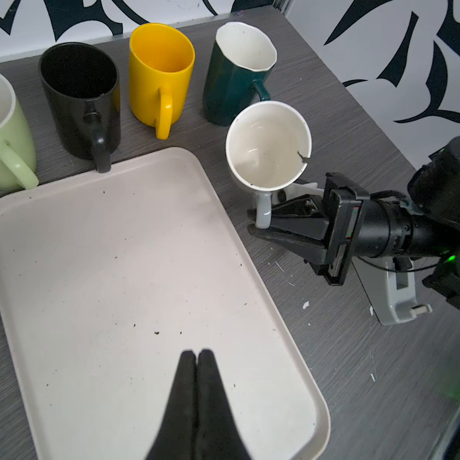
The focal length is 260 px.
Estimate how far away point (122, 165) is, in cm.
34.1
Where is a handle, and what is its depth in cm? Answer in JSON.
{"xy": [2, 149], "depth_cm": 22.6}
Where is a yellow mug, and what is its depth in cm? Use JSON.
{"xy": [160, 48], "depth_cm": 34.6}
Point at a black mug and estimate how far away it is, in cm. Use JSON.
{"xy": [79, 74], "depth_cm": 30.8}
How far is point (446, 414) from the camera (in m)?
0.333
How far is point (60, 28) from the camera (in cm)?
41.4
